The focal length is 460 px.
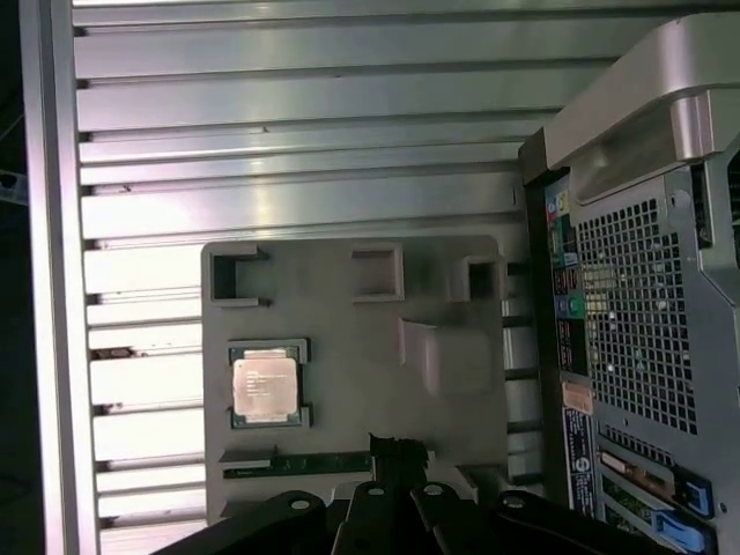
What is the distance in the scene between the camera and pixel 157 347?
331mm

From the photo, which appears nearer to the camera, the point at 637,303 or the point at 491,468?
the point at 637,303

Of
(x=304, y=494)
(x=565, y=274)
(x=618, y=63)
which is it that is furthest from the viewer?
(x=565, y=274)

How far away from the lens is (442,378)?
195 millimetres

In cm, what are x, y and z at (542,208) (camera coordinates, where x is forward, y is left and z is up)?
(33.0, -12.6, 5.5)

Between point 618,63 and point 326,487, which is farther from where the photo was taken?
point 326,487

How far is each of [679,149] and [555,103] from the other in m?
0.18

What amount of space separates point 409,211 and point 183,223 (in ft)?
0.55

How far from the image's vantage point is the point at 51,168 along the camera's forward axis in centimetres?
33.1

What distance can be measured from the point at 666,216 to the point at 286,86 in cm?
26.7

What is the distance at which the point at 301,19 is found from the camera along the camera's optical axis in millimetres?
346

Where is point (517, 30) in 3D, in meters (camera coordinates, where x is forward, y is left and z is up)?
(0.354, -0.116, 0.198)

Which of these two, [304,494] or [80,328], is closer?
[304,494]

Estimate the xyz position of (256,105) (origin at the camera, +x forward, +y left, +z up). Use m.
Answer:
(0.341, 0.084, 0.133)

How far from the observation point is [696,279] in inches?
7.70

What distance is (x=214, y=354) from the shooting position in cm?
32.5

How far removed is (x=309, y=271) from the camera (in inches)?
13.03

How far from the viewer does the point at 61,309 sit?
0.33m

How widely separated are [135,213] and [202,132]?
7.7 cm

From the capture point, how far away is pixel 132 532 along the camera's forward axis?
324 mm

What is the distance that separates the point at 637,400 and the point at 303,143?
27.3 cm

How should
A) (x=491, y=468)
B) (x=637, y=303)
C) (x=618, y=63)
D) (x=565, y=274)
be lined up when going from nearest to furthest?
(x=618, y=63) → (x=637, y=303) → (x=565, y=274) → (x=491, y=468)

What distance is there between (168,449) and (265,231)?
172 mm
